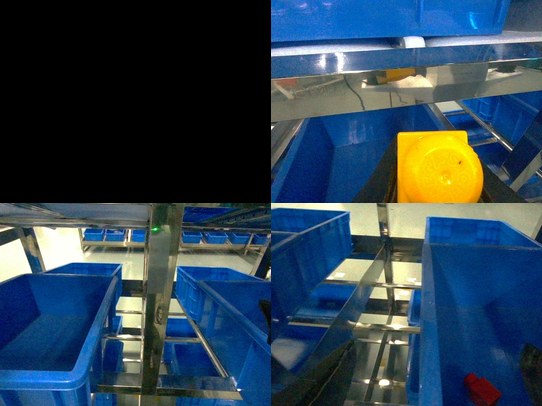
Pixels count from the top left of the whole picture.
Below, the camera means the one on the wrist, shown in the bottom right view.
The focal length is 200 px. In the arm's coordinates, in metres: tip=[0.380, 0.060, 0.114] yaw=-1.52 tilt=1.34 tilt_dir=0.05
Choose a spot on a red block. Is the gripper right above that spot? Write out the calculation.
Red block: pixel (482, 391)
Going straight down, the gripper lands at: (429, 402)
Gap right in the image ≈ 0.091 m
Gap up in the image ≈ 0.068 m
Image right, in the arm's axes = (cos(yaw), sin(yaw)) = (cos(-1.52), sin(-1.52)) = (0.051, -0.999)
Image up, in the arm's axes = (-sin(yaw), cos(yaw)) = (0.999, 0.051)
Move = gap right × image right + gap up × image up = 0.091 × (0.051, -0.999) + 0.068 × (0.999, 0.051) = (0.073, -0.087) m
New position = tip + move = (0.380, 0.060) + (0.073, -0.087) = (0.453, -0.027) m
Distance to move = √(0.073² + (-0.087)²) = 0.114 m
Lined up (within 0.02 m)? 0.114 ≥ 0.02, so no
